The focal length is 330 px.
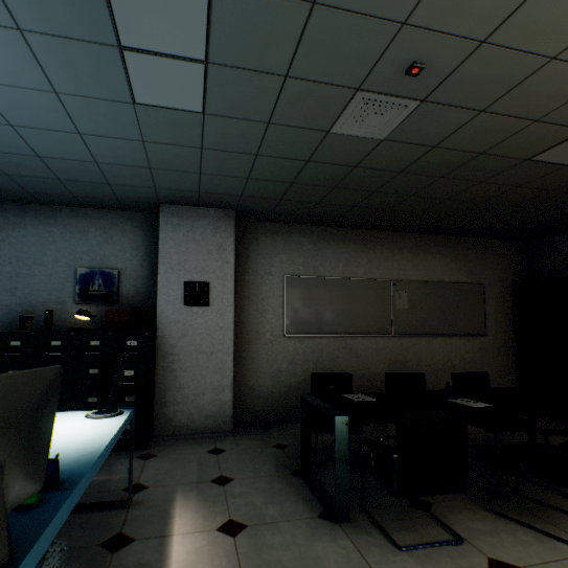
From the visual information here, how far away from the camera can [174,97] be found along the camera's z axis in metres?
2.39

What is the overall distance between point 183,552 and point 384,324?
424 centimetres

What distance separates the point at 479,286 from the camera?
6013 millimetres

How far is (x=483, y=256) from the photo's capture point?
6.14 metres

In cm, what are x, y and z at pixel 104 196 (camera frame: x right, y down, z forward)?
(-222, -107, 408)

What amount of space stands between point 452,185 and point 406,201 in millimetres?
570

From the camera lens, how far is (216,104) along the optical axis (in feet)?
8.09

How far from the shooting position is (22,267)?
416 cm

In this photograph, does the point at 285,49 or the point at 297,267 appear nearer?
the point at 285,49

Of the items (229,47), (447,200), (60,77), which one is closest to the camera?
(229,47)

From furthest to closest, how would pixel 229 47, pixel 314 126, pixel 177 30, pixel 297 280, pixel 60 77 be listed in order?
pixel 297 280, pixel 314 126, pixel 60 77, pixel 229 47, pixel 177 30

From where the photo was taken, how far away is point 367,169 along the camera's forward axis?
3517 millimetres

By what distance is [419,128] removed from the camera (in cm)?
282

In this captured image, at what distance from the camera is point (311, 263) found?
17.2 feet

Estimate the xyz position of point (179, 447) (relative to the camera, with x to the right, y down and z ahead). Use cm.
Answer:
(-123, 192, 376)

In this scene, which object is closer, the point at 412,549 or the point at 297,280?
the point at 412,549

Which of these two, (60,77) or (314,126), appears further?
(314,126)

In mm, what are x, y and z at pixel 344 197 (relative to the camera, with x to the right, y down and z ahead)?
(733, -1050, 4215)

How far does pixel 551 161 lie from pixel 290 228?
3.08m

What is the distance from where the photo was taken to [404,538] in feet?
7.19

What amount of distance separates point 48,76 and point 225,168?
1.58 m

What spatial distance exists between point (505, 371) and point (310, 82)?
5.95 meters

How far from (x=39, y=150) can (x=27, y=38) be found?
1.40 metres
